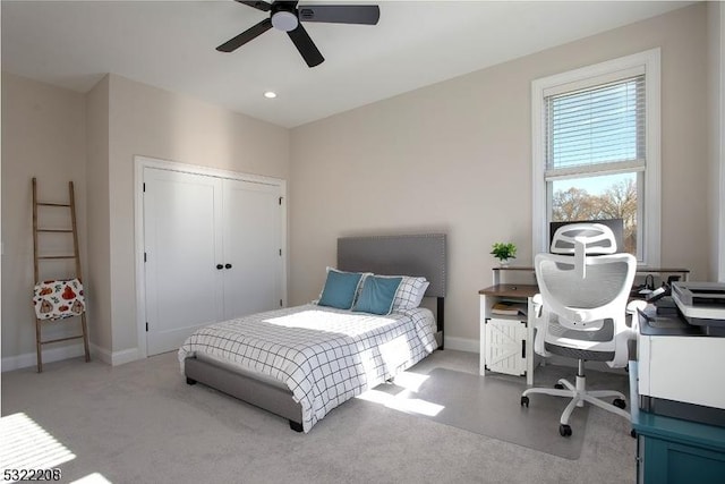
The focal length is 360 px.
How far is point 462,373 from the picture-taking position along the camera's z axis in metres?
3.25

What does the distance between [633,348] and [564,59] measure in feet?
8.48

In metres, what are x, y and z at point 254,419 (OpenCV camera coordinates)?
(-0.73, 1.21, 2.44)

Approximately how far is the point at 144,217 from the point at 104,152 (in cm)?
74

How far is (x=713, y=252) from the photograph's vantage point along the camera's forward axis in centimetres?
252

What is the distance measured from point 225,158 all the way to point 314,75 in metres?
1.67

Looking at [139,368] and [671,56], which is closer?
[671,56]

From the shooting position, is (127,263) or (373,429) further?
(127,263)

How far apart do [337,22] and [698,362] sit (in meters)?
2.54

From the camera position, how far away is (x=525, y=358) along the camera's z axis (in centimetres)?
303

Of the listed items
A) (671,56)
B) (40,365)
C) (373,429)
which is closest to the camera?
(373,429)

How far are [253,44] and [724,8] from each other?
3.30 meters

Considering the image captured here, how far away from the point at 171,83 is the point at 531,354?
14.8 feet

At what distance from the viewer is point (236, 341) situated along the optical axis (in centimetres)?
272

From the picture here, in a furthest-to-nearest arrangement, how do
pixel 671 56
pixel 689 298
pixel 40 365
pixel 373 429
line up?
1. pixel 40 365
2. pixel 671 56
3. pixel 373 429
4. pixel 689 298

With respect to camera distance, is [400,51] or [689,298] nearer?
[689,298]

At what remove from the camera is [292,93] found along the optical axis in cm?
430

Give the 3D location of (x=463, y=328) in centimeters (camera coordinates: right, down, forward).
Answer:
(111, 94, 392)

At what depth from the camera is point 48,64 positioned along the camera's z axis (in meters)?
3.44

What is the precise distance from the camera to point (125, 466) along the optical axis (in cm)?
193

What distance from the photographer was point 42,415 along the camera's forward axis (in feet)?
8.30

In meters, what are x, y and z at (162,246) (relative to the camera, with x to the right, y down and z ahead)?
(-2.26, 0.05, 4.07)

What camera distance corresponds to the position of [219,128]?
462cm
